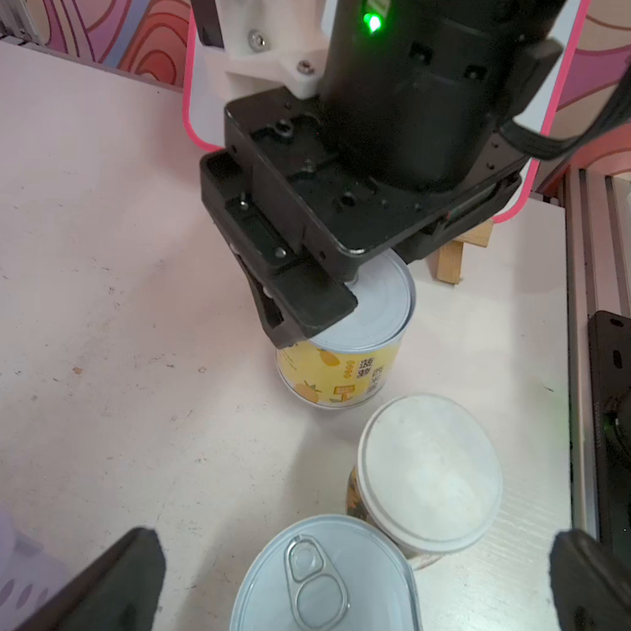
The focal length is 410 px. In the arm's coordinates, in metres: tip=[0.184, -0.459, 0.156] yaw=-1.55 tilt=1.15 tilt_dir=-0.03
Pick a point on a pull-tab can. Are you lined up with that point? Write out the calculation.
Pull-tab can: pixel (324, 615)
Going straight down, the gripper lands at: (332, 601)
Error right in the image ≈ -0.003 m
Error up in the image ≈ -0.005 m
Image right, in the arm's axes = (cos(yaw), sin(yaw)) = (cos(-1.55), sin(-1.55)) = (0.021, -1.000)
Image up, in the arm's axes = (-sin(yaw), cos(yaw)) = (1.000, 0.021)
Move = error right · image right + error up · image up = -0.003 · (0.021, -1.000) + (-0.005) · (1.000, 0.021) = (-0.005, 0.003) m
New position = tip + move = (0.184, -0.459) + (-0.005, 0.003) = (0.179, -0.456) m
Distance to move = √((-0.005)² + 0.003²) = 0.006 m
Lined up (within 0.02 m)? 0.006 < 0.02, so yes
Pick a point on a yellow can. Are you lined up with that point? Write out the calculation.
Yellow can: pixel (341, 373)
Going straight down, the gripper lands at: (332, 601)
Error right in the image ≈ 0.001 m
Error up in the image ≈ 0.089 m
Image right, in the arm's axes = (cos(yaw), sin(yaw)) = (cos(-1.55), sin(-1.55)) = (0.021, -1.000)
Image up, in the arm's axes = (-sin(yaw), cos(yaw)) = (1.000, 0.021)
Move = error right · image right + error up · image up = 0.001 · (0.021, -1.000) + 0.089 · (1.000, 0.021) = (0.089, 0.001) m
New position = tip + move = (0.184, -0.459) + (0.089, 0.001) = (0.273, -0.458) m
Distance to move = √(0.089² + 0.001²) = 0.089 m
Lined up (within 0.02 m)? 0.089 ≥ 0.02, so no
